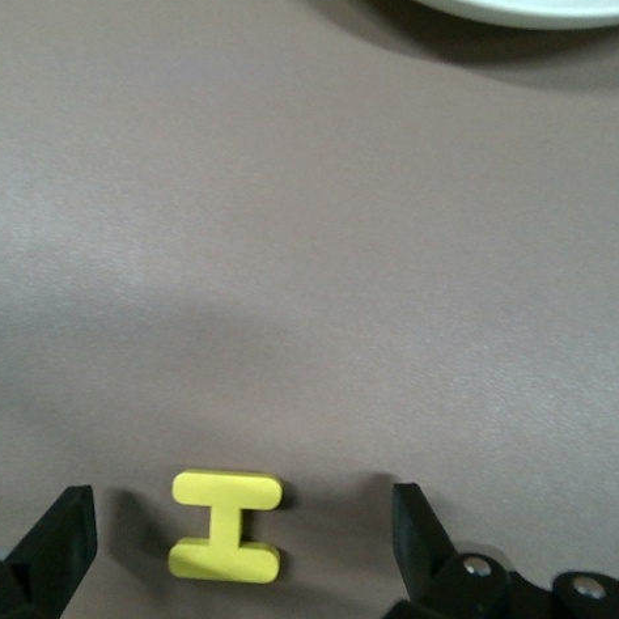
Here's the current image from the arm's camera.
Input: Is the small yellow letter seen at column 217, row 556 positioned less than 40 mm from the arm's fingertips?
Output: yes
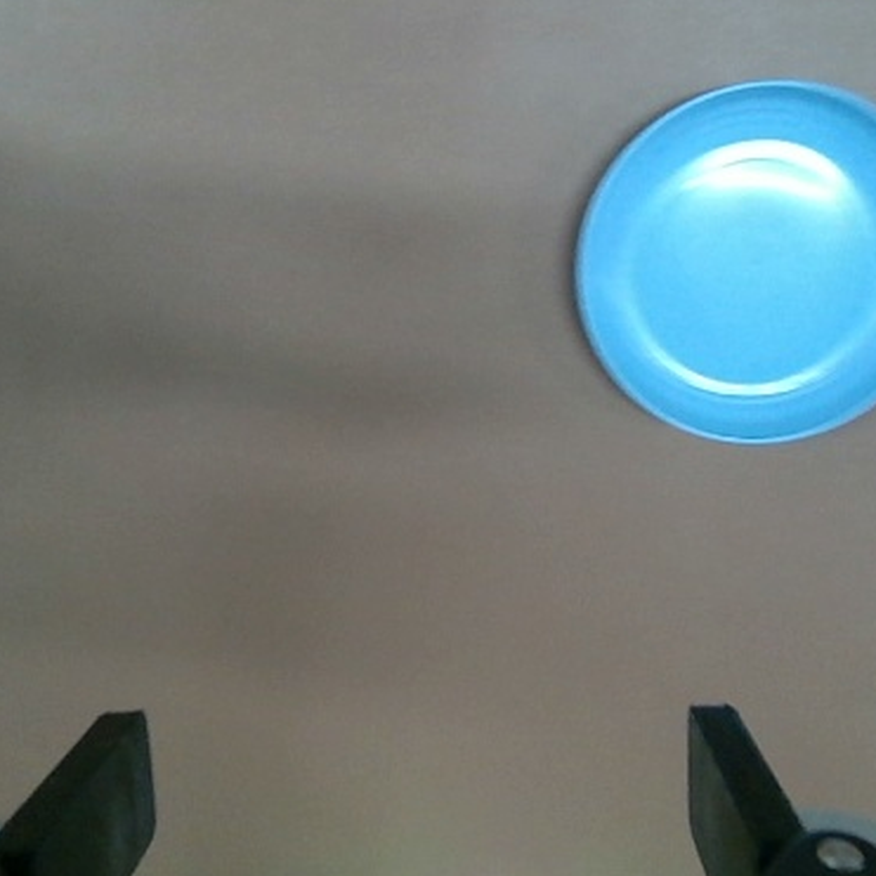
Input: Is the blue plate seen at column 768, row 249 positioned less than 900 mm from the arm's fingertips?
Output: yes
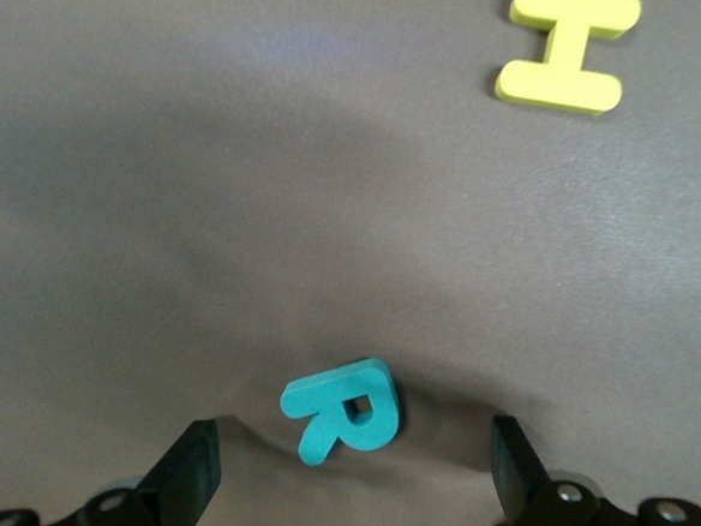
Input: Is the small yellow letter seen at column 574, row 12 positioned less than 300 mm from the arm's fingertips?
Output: yes
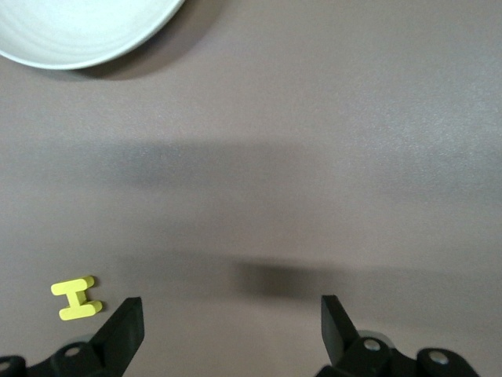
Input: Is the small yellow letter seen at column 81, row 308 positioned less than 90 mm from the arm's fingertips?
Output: no
